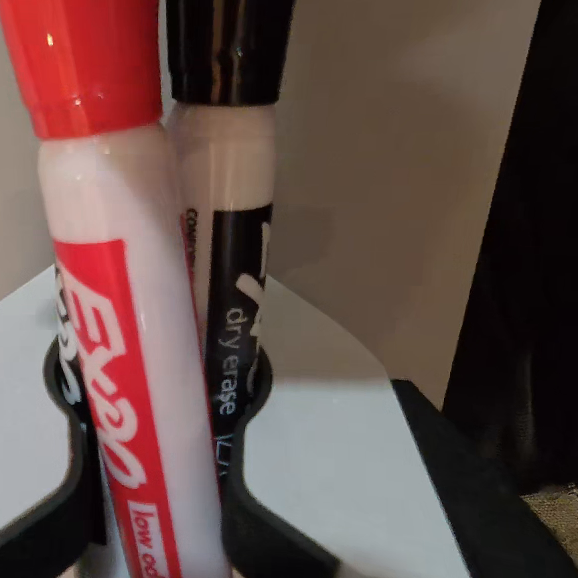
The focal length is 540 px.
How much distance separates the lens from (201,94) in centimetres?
7.3

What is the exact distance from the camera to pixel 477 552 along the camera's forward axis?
0.235 feet

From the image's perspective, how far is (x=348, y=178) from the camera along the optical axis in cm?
16.1

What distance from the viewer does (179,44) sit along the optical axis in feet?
0.23

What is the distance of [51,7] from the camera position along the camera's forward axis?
5.1cm

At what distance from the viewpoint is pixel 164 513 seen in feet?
0.25

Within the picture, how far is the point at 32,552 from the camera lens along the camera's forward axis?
0.06 metres

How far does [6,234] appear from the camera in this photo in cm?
13.7

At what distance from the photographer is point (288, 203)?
0.520 feet

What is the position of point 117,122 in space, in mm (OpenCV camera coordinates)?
(-20, -18, 57)

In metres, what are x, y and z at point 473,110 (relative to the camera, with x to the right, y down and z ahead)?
(0.045, -0.048, 0.165)
